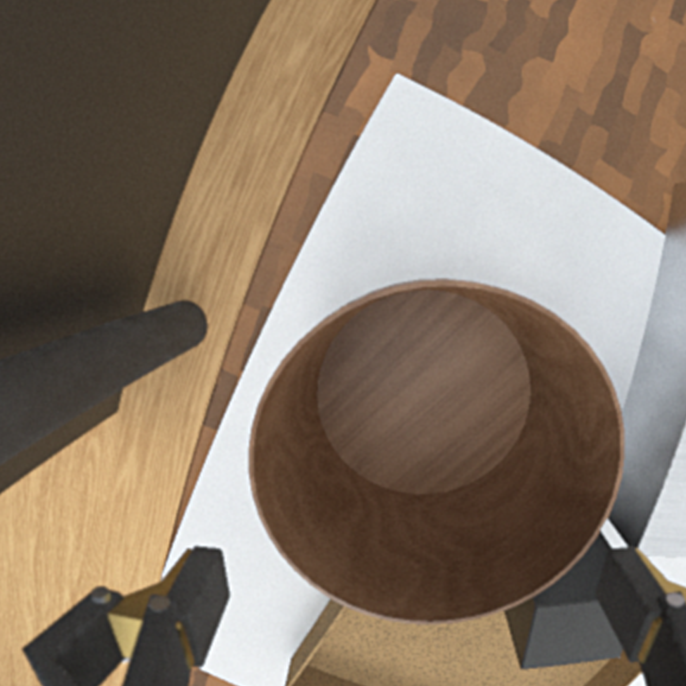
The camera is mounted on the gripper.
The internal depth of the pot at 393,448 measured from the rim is 87mm.
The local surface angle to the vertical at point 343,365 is 90°.
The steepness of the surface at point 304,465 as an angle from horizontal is 83°.
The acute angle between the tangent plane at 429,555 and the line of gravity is 6°.
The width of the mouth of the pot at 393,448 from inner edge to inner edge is 122mm.
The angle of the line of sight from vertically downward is 12°.
